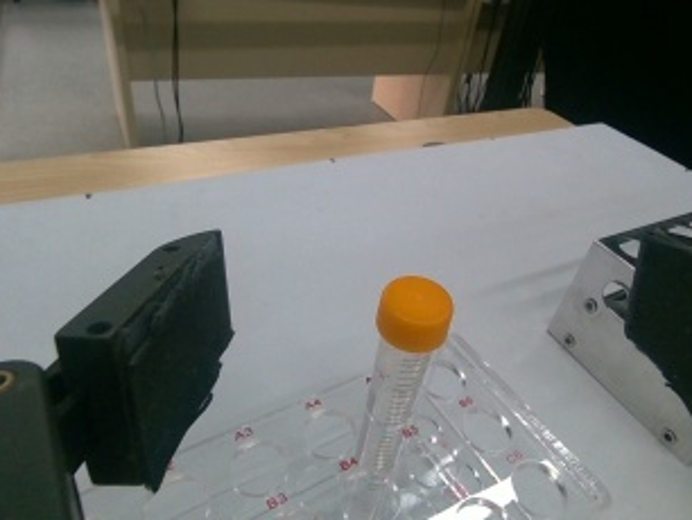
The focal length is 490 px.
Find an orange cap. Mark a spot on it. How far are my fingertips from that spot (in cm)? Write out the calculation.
Where the fingertips would meet: at (422, 276), depth ≈ 11.2 cm
Orange cap: at (414, 308), depth ≈ 13.5 cm
Forward = object depth − fingertip depth = 13.5 − 11.2 = 2.3 cm
Right of the fingertips ≈ 0.0 cm
Down from the fingertips ≈ 1.0 cm
Straight-line distance = √(forward² + right² + down²) = √(2.3² + 0.0² + 1.0²) = 2.5 cm
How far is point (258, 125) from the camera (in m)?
2.004
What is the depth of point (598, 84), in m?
1.337
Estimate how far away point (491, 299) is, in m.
0.328
